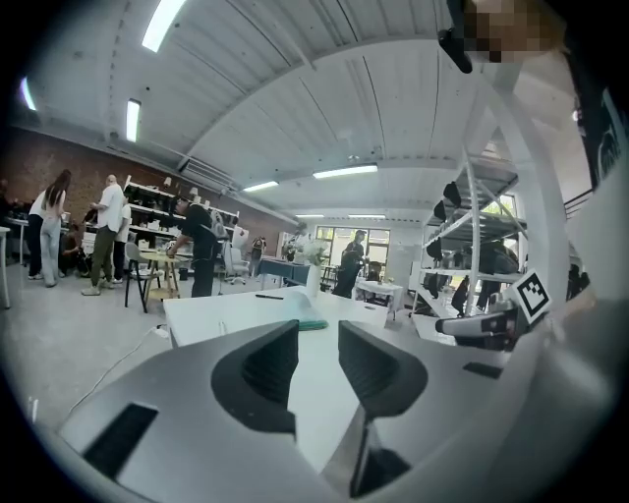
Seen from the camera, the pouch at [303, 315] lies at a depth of forty-five centimetres.
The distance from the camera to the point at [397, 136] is one hundred seventy-three centimetres.
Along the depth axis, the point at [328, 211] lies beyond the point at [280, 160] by two hundred eight centimetres.
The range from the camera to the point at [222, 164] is two hundred ninety-nine centimetres.
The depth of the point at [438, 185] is two hundred sixty-one centimetres.
